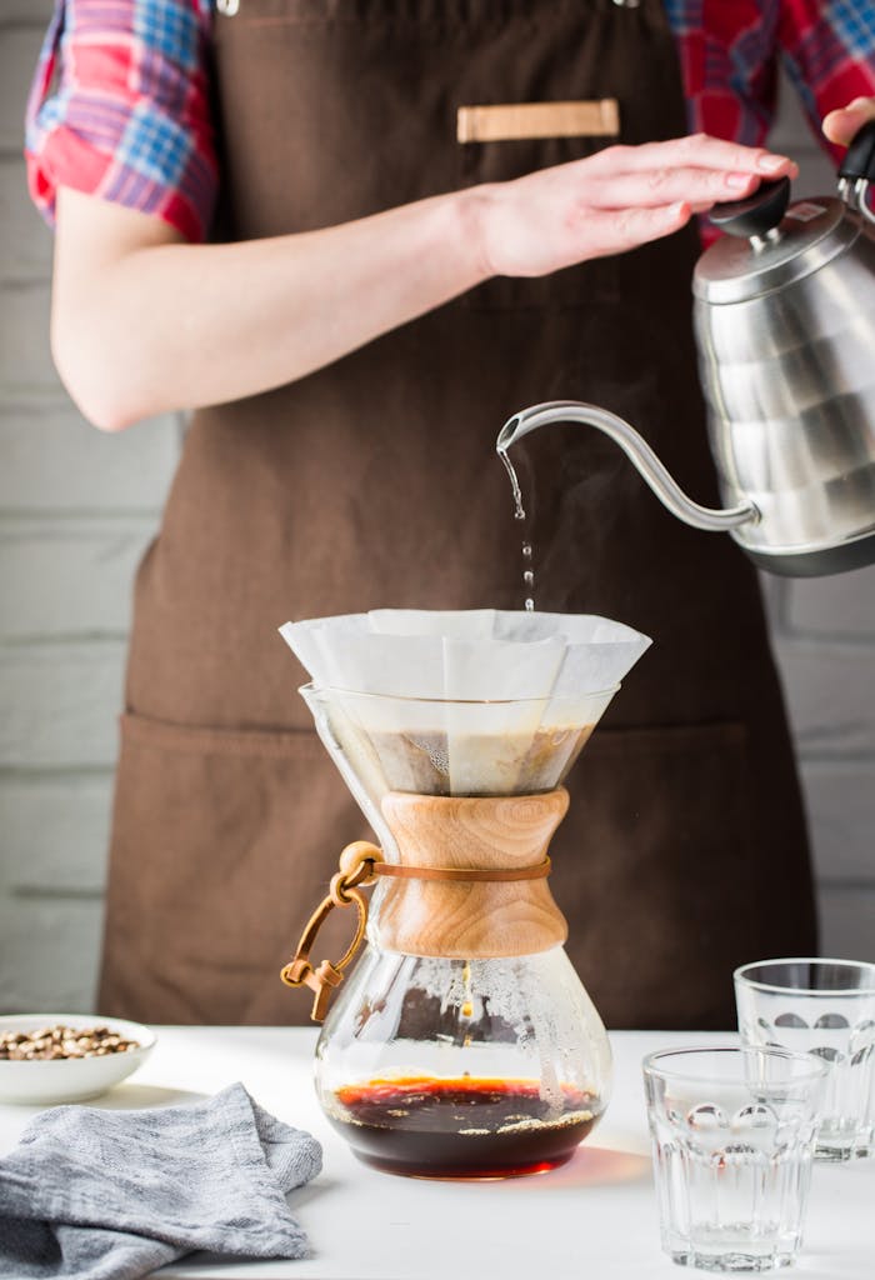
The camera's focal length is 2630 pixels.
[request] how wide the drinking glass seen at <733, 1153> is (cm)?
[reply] 6.2 cm
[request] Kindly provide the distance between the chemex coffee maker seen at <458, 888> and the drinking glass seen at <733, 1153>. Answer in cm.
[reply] 17.0 cm
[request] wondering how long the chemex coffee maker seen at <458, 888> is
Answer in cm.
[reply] 23.8 cm
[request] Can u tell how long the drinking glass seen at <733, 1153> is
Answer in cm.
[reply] 8.7 cm
